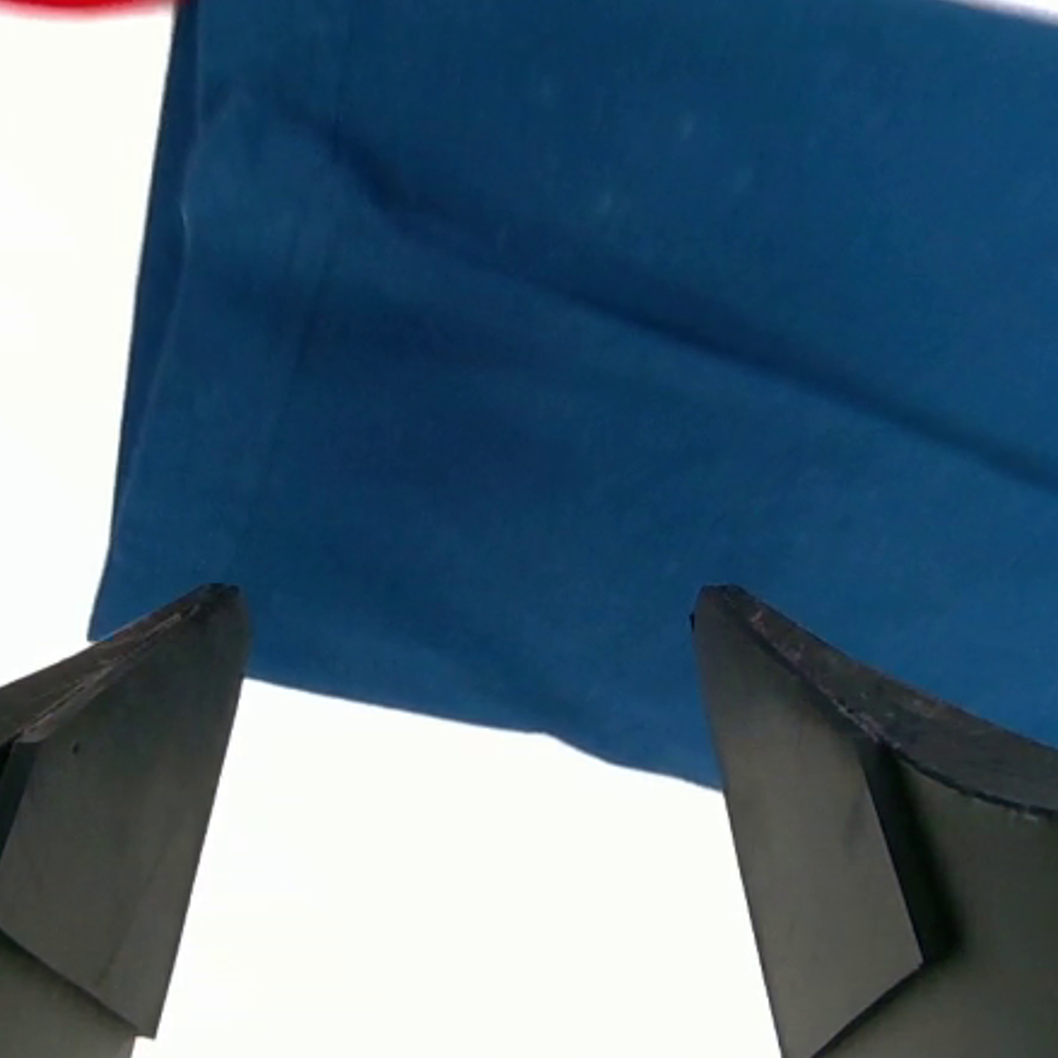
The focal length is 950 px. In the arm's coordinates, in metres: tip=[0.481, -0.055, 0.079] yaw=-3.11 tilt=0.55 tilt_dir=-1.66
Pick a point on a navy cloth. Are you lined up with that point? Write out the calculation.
Navy cloth: pixel (608, 268)
Going straight down, the gripper lands at: (460, 495)
Error right in the image ≈ 0.030 m
Error up in the image ≈ 0.045 m
Image right, in the arm's axes = (cos(yaw), sin(yaw)) = (cos(-3.11), sin(-3.11)) = (-1.000, -0.032)
Image up, in the arm's axes = (-sin(yaw), cos(yaw)) = (0.032, -1.000)
Move = error right × image right + error up × image up = 0.030 × (-1.000, -0.032) + 0.045 × (0.032, -1.000) = (-0.029, -0.046) m
Goal = tip + move = (0.481, -0.055) + (-0.029, -0.046) = (0.452, -0.101) m
Length of the move = √((-0.029)² + (-0.046)²) = 0.054 m
Lined up (within 0.02 m)? 0.054 ≥ 0.02, so no
